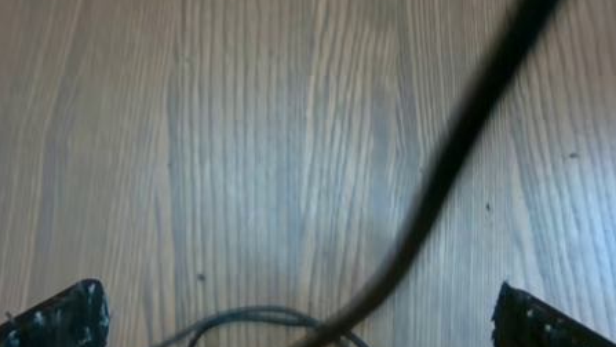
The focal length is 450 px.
The surface at (94, 70) is at a depth of 383 mm.
From the viewpoint of this photo, the surface at (480, 36) is 367 mm away.
The surface at (498, 77) lies at roughly 361 mm from the camera.
